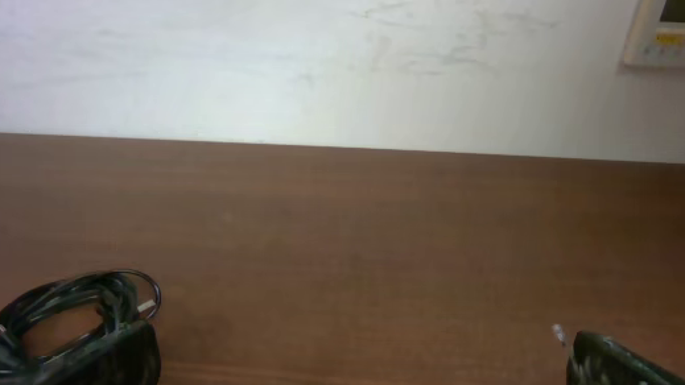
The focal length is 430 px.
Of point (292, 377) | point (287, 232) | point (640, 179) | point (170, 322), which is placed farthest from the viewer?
point (640, 179)

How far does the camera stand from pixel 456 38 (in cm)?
55.4

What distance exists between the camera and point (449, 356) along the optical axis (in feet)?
0.99

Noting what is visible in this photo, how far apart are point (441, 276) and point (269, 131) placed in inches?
13.99

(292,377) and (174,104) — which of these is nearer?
(292,377)

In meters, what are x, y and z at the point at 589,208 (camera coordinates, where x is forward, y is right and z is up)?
(0.491, 0.294, -0.020)

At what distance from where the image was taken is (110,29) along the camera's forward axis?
1.889ft

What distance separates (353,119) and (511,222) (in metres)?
0.27

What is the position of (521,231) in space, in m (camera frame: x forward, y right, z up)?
(0.445, 0.192, -0.041)

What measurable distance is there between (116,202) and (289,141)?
0.24 meters

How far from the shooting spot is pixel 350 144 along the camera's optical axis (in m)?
0.63

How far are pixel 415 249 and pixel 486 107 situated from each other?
0.936 ft

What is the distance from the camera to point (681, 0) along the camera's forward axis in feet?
1.69

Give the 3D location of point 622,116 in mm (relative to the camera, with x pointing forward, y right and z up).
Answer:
(591, 405, 110)

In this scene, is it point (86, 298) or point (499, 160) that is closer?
point (86, 298)

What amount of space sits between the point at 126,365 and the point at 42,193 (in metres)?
0.51

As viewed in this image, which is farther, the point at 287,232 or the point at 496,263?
the point at 287,232

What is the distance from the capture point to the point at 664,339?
315mm

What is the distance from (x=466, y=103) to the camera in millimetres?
593

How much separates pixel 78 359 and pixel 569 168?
63.9cm

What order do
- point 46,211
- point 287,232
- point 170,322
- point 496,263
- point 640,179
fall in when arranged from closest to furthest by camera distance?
point 170,322
point 496,263
point 287,232
point 46,211
point 640,179

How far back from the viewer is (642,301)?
0.35m

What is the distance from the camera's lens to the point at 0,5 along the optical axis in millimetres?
570
